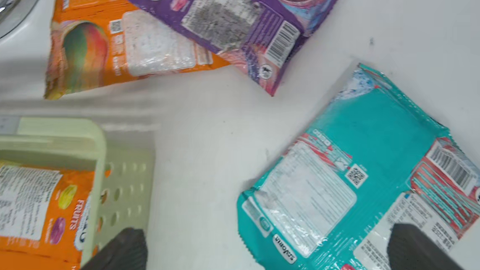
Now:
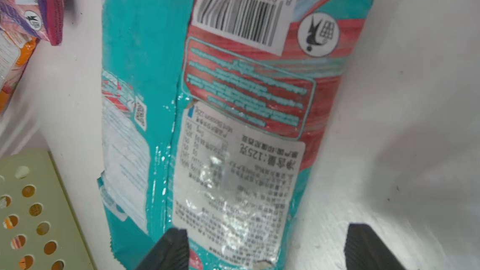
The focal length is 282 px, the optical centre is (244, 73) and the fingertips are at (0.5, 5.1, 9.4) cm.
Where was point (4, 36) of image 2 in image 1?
[194, 49]
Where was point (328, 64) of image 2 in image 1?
out of view
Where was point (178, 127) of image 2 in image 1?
[393, 199]
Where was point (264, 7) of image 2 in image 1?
[465, 173]
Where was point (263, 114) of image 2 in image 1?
[451, 217]
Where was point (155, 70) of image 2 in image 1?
[385, 161]
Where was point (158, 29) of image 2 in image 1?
[398, 143]
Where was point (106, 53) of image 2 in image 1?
[329, 125]
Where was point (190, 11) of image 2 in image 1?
[427, 150]
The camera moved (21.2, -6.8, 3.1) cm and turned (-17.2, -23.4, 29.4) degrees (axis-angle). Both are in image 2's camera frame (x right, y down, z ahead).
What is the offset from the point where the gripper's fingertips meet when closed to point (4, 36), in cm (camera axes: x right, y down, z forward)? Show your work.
Same point in image 1: (194, 49)
Lens distortion: small
Without the rotation = (194, 49) rotated by (17.2, 23.4, -29.4) degrees = (278, -39)
Parallax in x = 278 - 4 = 274 px
Pixels from centre = 278 - 244 = 34 px
Depth = (focal length * move right - pixels from centre * move ahead) / parallax = (282 * 21.2 - 34 * 3.1) / 274 = (5978.4 - 105.4) / 274 = 5873 / 274 = 21.4 cm
Right of the camera: about -18.3 cm
Down from the camera: about -2.6 cm
Offset = (right, down, depth) - fingertips = (-18.3, -2.6, 21.4) - (0.5, 5.1, 9.4) = (-18.8, -7.7, 12.0) cm
Between the fingers? no
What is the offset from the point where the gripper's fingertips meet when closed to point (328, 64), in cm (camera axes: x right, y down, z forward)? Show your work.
Same point in image 1: out of view, so can't triangulate
Depth: about 8.2 cm
Right of the camera = (x - centre x) * depth / focal length = (328 - 244) * 8.2 / 282 = 2.4 cm
Down from the camera = (y - centre y) * depth / focal length = (64 - 73) * 8.2 / 282 = -0.3 cm
Offset = (right, down, depth) - fingertips = (2.4, -0.3, 8.2) - (0.5, 5.1, 9.4) = (1.9, -5.4, -1.2) cm
Between the fingers? no
